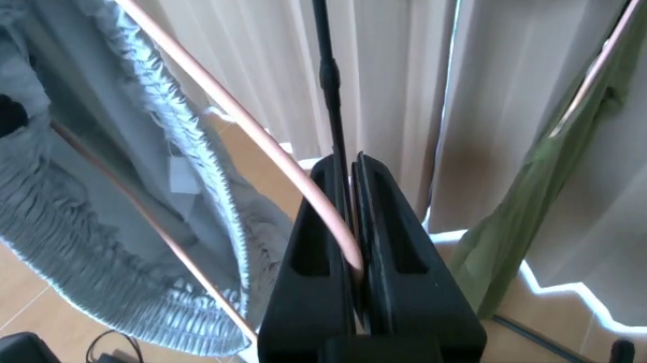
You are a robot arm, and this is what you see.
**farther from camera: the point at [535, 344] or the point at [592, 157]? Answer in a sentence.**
Between the point at [535, 344] and the point at [592, 157], the one lying at greater depth is the point at [535, 344].

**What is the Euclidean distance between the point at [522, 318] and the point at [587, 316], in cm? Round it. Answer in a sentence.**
Between the point at [522, 318] and the point at [587, 316], the distance is 17 cm.

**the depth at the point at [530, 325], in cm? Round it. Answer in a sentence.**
The distance between the lens and the point at [530, 325] is 98 cm.

